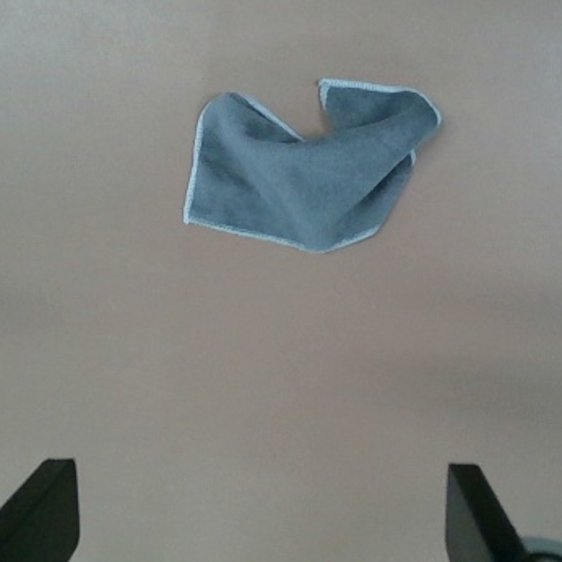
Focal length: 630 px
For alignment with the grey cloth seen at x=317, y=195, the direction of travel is right.
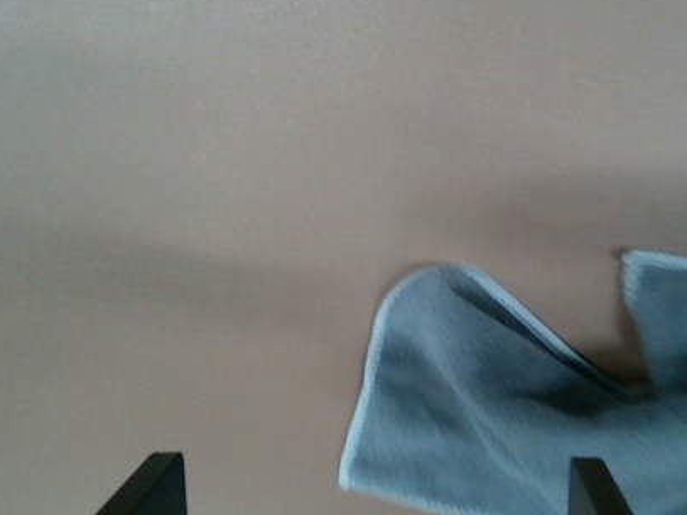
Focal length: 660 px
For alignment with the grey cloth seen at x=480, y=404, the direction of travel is right.
